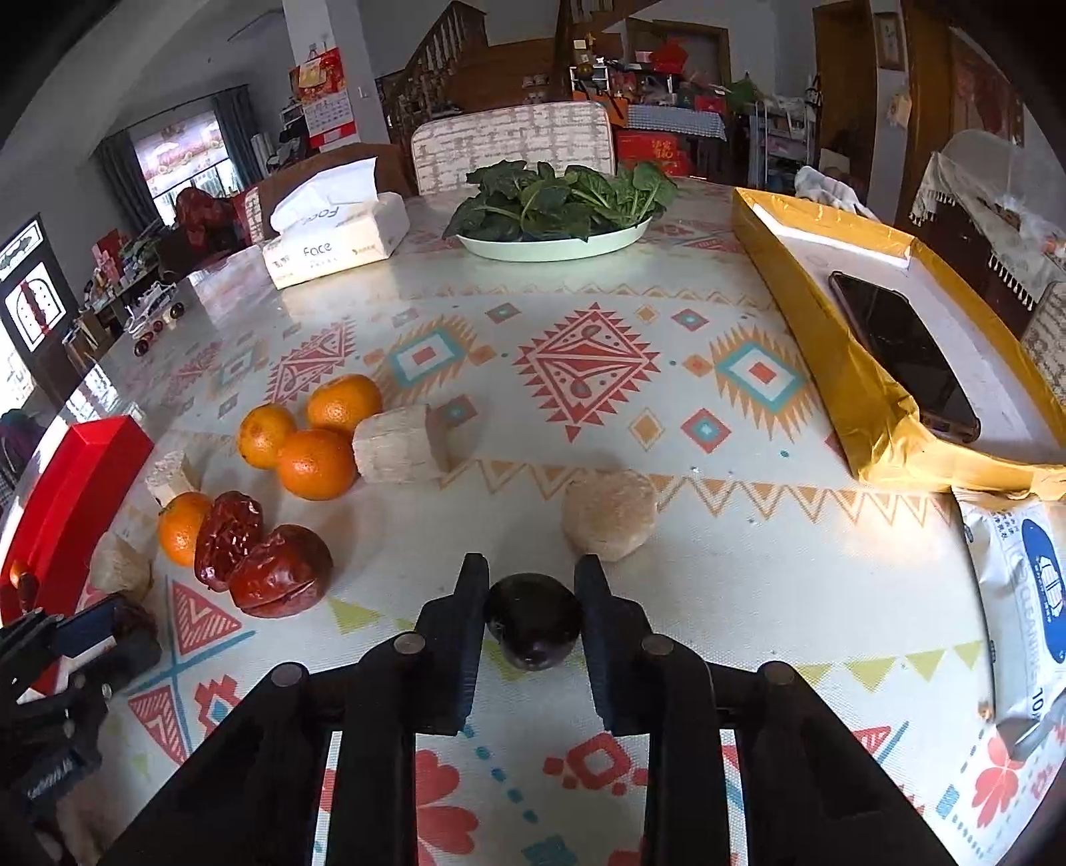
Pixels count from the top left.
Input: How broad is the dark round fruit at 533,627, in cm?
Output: 2.5 centimeters wide.
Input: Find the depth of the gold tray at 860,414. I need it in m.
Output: Close to 0.126 meters.
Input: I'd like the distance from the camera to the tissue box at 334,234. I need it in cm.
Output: 31.3 centimeters, roughly.
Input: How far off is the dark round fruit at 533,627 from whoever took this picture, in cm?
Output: Close to 9.9 centimeters.
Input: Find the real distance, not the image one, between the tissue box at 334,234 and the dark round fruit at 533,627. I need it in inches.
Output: approx 15.0 inches
